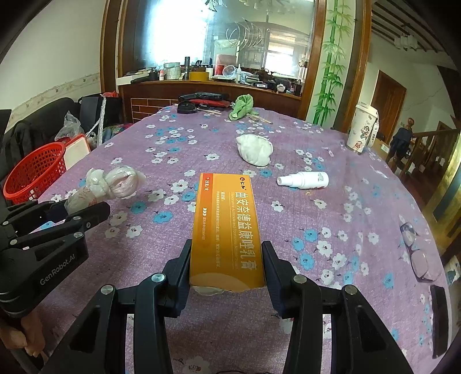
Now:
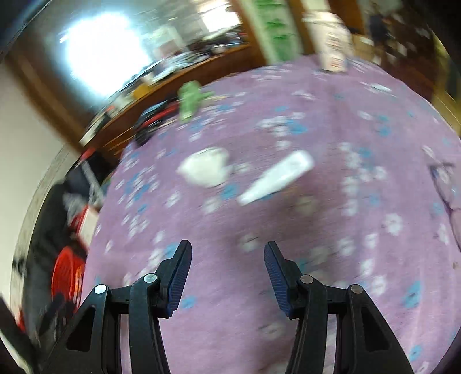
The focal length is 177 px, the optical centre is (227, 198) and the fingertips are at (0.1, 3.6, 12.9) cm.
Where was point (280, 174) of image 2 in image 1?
[309, 177]
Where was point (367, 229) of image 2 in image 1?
[355, 232]
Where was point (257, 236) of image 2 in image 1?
[283, 205]
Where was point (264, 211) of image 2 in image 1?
[290, 194]
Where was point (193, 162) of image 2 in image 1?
[251, 138]
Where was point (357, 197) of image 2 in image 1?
[351, 214]
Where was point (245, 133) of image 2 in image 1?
[283, 149]
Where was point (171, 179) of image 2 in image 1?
[211, 145]
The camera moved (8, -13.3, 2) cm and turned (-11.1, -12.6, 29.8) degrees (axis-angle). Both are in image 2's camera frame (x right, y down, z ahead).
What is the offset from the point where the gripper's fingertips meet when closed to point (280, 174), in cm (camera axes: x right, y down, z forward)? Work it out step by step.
Match in image 1: (309, 177)
Lens distortion: too large to triangulate
Depth by eye ≈ 20.4 cm
Right of the camera ≈ 6.4 cm
Down from the camera ≈ -2.9 cm
From the fingertips = (right, down, depth) - fingertips = (6.4, -2.9, 20.4) - (0.1, 3.6, 12.9) = (6.3, -6.5, 7.5) cm
Between the fingers? no
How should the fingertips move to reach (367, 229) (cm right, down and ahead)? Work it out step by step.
Match in image 1: (355, 232)
Lens distortion: too large to triangulate
Depth by eye ≈ 14.3 cm
Right of the camera ≈ 15.0 cm
Down from the camera ≈ 3.3 cm
From the fingertips = (right, down, depth) - fingertips = (15.0, 3.3, 14.3) - (0.1, 3.6, 12.9) = (14.9, -0.3, 1.4) cm
Between the fingers? no
